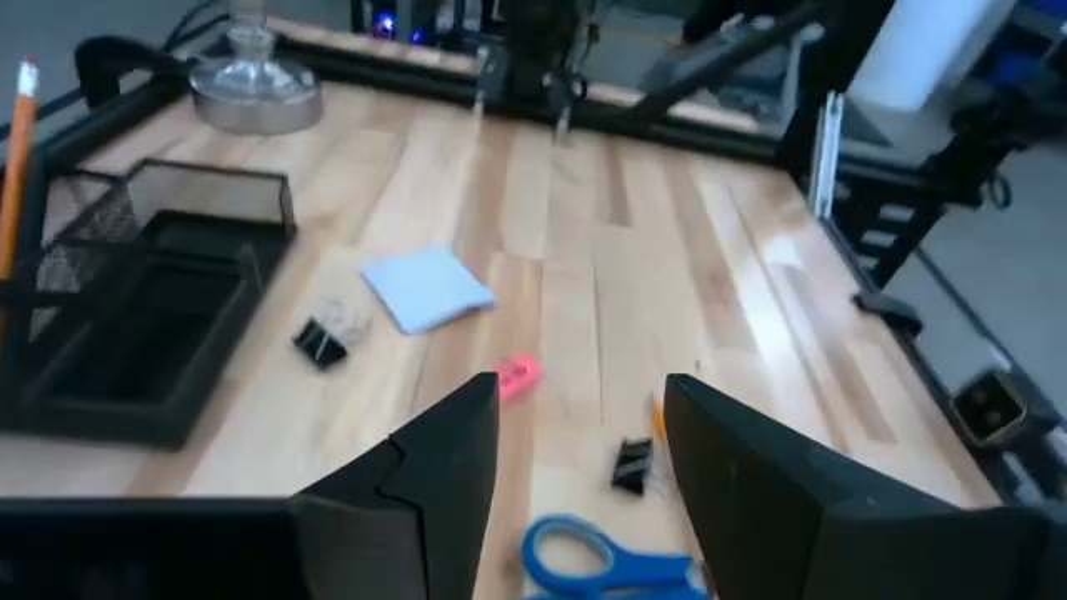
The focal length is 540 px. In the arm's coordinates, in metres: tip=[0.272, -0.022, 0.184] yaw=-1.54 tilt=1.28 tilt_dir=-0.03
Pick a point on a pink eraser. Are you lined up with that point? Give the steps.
Pink eraser: at (520, 372)
Going straight down, the gripper lands: below the picture
Offset right in the picture ≈ 0.013 m
Offset up in the picture ≈ 0.185 m
Picture right, in the arm's axes = (cos(yaw), sin(yaw)) = (cos(-1.54), sin(-1.54)) = (0.031, -1.000)
Picture up, in the arm's axes = (-sin(yaw), cos(yaw)) = (1.000, 0.031)
Move = offset right × picture right + offset up × picture up = 0.013 × (0.031, -1.000) + 0.185 × (1.000, 0.031) = (0.185, -0.007) m
Target = tip + move = (0.272, -0.022) + (0.185, -0.007) = (0.457, -0.029) m
Length of the move = √(0.185² + (-0.007)²) = 0.185 m
Lined up (within 0.02 m)? 0.185 ≥ 0.02, so no
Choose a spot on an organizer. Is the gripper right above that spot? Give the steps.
Organizer: at (135, 292)
Going straight down, the gripper lands: below the picture
Offset right in the picture ≈ -0.223 m
Offset up in the picture ≈ 0.182 m
Picture right, in the arm's axes = (cos(yaw), sin(yaw)) = (cos(-1.54), sin(-1.54)) = (0.031, -1.000)
Picture up, in the arm's axes = (-sin(yaw), cos(yaw)) = (1.000, 0.031)
Move = offset right × picture right + offset up × picture up = -0.223 × (0.031, -1.000) + 0.182 × (1.000, 0.031) = (0.175, 0.229) m
Target = tip + move = (0.272, -0.022) + (0.175, 0.229) = (0.447, 0.207) m
Length of the move = √(0.175² + 0.229²) = 0.288 m
Lined up (within 0.02 m)? 0.288 ≥ 0.02, so no
